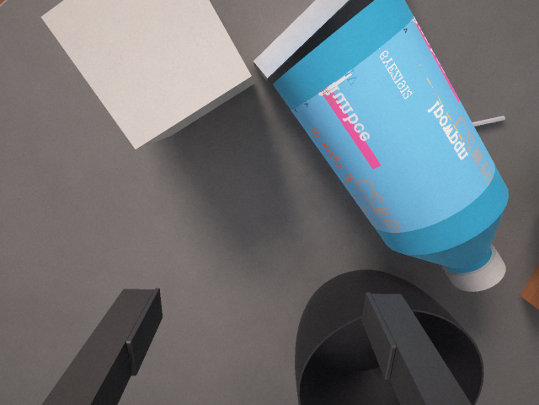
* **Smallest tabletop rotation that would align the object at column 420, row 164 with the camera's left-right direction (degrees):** 53°
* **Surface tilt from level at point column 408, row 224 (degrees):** 39°
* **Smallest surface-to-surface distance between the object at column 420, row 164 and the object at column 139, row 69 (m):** 0.010 m
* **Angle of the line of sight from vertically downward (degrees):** 17°
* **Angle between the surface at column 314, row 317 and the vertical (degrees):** 5°
